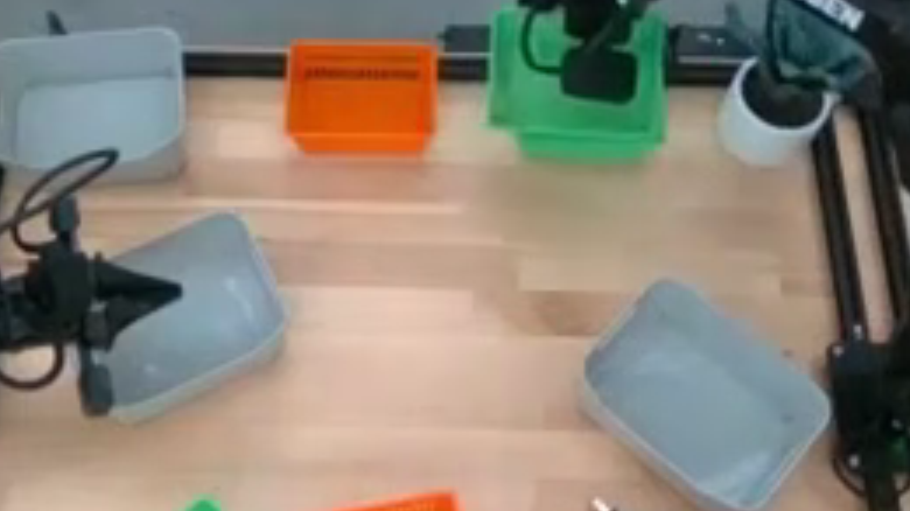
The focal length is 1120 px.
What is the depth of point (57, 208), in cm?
92.3
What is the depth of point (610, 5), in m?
0.909
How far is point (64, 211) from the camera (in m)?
0.922
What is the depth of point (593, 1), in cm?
92.0
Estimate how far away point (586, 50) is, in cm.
92.4
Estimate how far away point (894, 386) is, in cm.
94.2
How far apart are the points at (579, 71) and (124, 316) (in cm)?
42.6
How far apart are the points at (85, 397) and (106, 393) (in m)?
0.017
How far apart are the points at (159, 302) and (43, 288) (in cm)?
11.0
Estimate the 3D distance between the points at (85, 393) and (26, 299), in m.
0.089
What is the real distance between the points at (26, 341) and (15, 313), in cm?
2.6
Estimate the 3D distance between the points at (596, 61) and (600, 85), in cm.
2.1
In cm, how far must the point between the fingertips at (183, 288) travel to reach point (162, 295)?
2.3
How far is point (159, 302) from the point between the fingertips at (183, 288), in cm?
2.8
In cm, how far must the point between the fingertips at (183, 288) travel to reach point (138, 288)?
3.9
